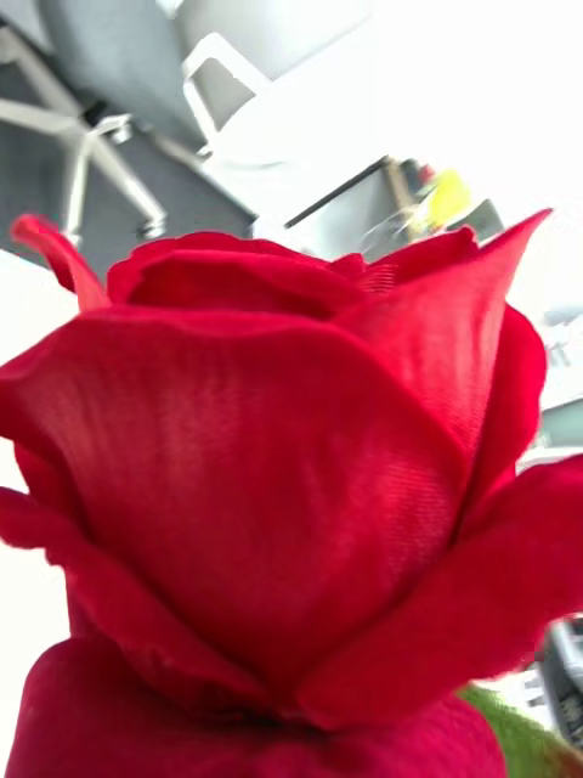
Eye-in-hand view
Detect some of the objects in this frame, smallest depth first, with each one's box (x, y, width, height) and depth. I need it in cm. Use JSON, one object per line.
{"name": "gray office chair", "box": [38, 0, 232, 164], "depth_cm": 108.4}
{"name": "gray office chair", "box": [0, 24, 166, 219], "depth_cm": 133.2}

